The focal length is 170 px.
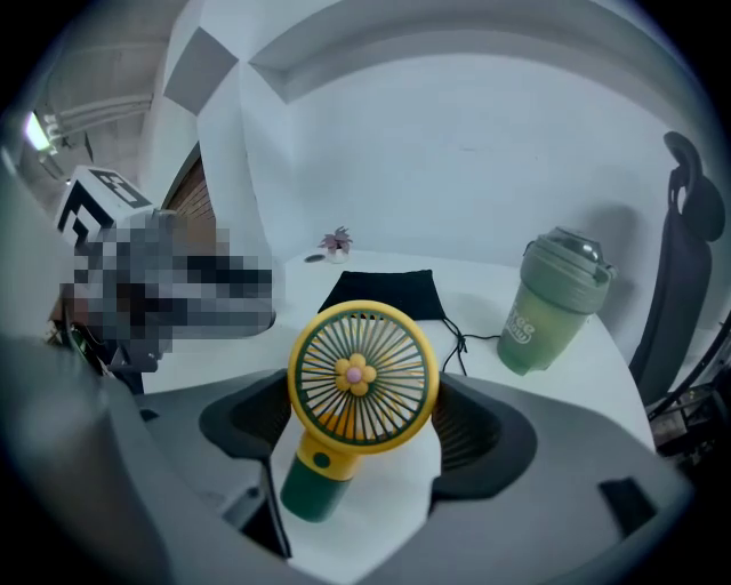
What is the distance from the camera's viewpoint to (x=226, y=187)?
494 millimetres

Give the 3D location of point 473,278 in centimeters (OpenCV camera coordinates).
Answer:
(23.1, -2.4, 33.4)

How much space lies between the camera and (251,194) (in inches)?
17.98

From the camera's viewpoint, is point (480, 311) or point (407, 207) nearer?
point (480, 311)

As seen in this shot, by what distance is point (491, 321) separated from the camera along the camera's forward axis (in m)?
0.224

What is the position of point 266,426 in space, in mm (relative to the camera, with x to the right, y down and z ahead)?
(-41, 57, 54)

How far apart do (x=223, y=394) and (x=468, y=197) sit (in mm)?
557

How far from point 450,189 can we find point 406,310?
37.6 cm

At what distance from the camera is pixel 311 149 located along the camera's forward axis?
0.487m

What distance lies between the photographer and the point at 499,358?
0.170m

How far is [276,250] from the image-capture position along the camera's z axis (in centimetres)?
56.9

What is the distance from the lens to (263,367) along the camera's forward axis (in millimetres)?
196

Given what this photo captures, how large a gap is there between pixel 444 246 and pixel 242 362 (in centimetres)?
55.7

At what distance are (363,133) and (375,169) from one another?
11.8cm

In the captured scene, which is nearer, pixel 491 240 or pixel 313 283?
pixel 313 283

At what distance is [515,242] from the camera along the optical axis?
390 mm

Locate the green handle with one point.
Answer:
[315, 489]

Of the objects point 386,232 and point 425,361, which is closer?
point 425,361
